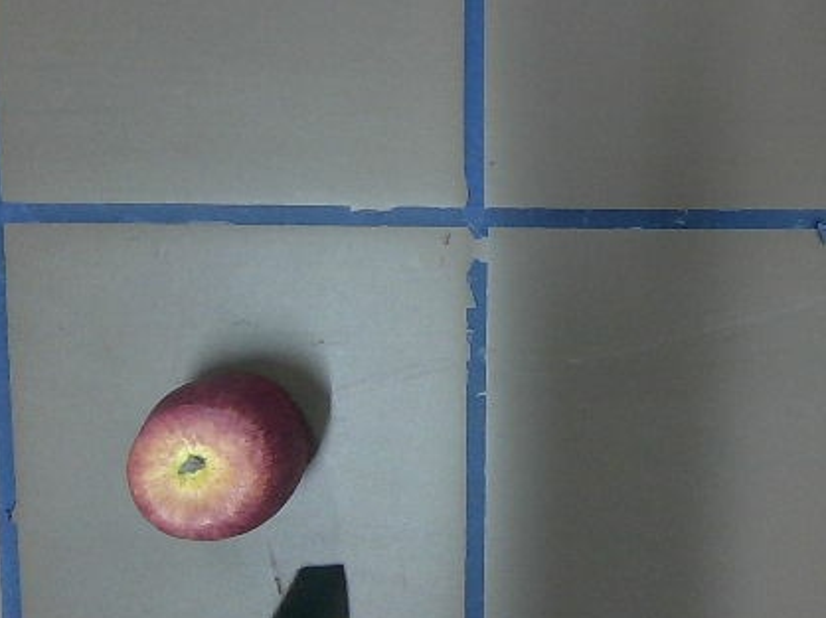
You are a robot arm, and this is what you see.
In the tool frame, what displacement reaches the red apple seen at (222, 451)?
0.163 meters left / 0.061 meters down / 0.248 meters forward.
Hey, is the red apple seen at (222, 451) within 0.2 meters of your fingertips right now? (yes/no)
No.
